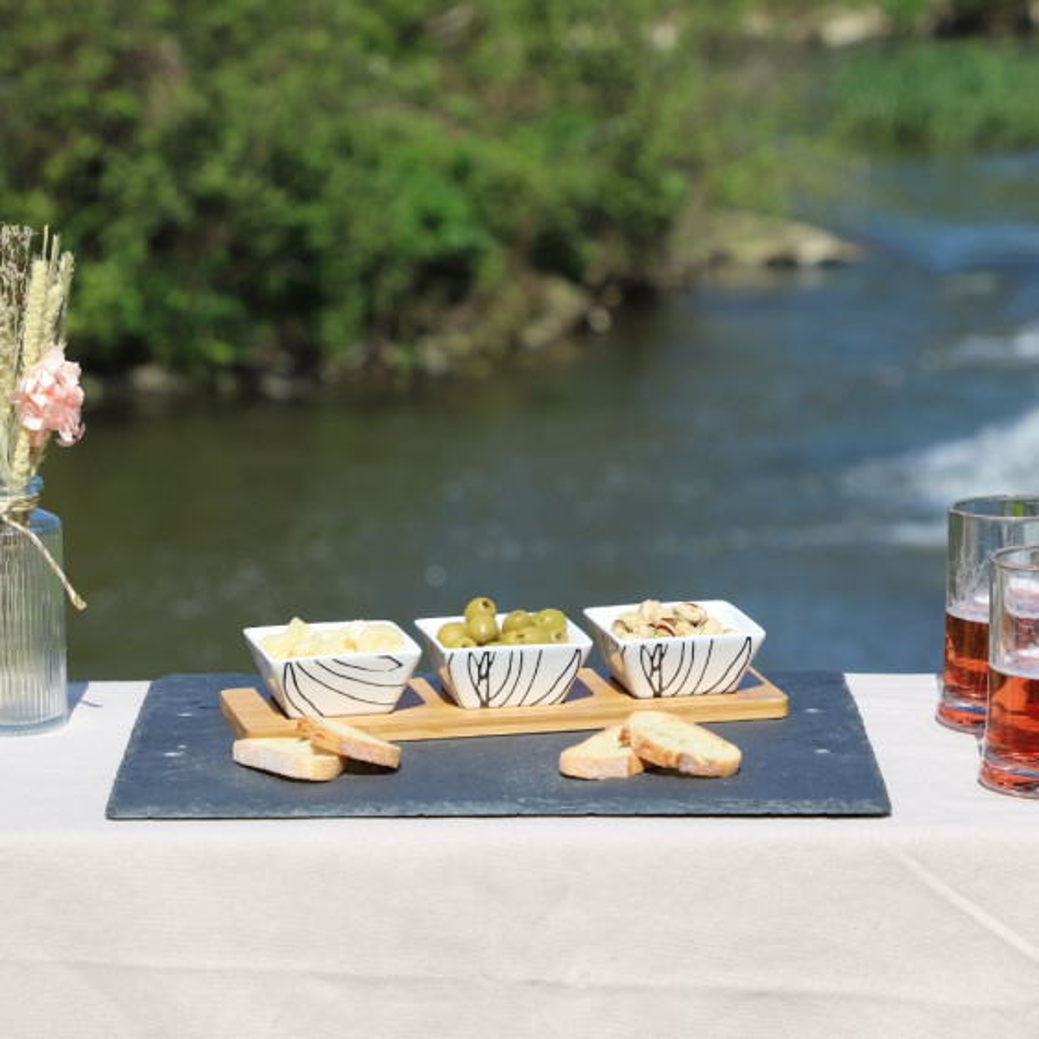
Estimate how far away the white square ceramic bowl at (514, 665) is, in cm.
243.0
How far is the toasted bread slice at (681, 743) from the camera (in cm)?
227.1
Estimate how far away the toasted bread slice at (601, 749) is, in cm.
226.6
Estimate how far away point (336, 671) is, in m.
2.387
